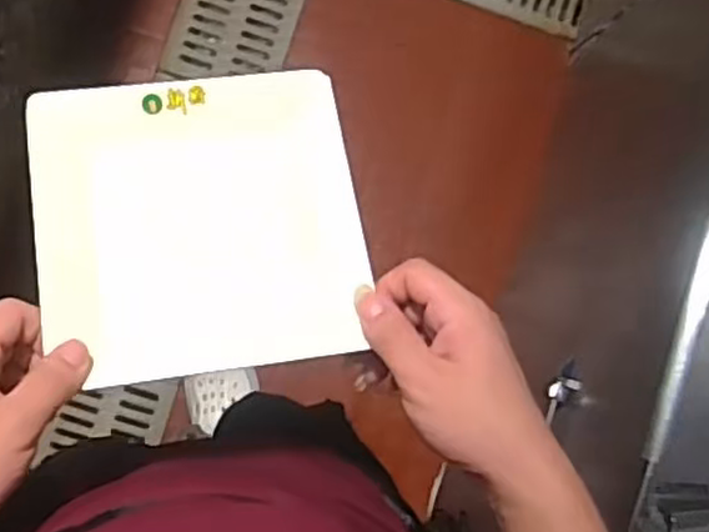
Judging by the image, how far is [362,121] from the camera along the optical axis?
1.578 m

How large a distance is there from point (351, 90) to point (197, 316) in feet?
3.795

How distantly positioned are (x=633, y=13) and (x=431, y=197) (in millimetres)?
513

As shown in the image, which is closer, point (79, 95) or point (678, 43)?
point (79, 95)

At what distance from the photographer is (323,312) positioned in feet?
1.570

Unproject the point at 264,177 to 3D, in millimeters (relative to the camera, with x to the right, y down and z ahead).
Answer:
(-56, -54, 510)

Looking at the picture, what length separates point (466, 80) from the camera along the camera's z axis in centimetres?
155.9

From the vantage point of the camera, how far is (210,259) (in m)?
0.494

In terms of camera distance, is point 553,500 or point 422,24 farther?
point 422,24

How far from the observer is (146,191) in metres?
0.497

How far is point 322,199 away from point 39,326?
0.181 m

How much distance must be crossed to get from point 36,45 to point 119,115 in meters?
0.694

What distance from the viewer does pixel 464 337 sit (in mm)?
443

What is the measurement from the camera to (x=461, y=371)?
17.07 inches

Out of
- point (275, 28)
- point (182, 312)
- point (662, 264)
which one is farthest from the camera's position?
point (275, 28)

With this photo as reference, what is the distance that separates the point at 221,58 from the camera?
1.496 meters

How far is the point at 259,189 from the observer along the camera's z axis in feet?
1.667

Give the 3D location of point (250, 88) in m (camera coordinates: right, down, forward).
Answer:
(-0.066, -0.112, 0.523)

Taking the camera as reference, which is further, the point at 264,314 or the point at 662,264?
the point at 662,264

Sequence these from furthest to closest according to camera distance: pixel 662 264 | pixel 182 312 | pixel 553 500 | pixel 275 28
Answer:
pixel 275 28
pixel 662 264
pixel 182 312
pixel 553 500

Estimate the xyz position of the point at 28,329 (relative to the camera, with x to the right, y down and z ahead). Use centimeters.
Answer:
(-17.5, 3.4, 43.4)

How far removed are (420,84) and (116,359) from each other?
121.1 centimetres

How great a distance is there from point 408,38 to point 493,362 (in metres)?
1.238
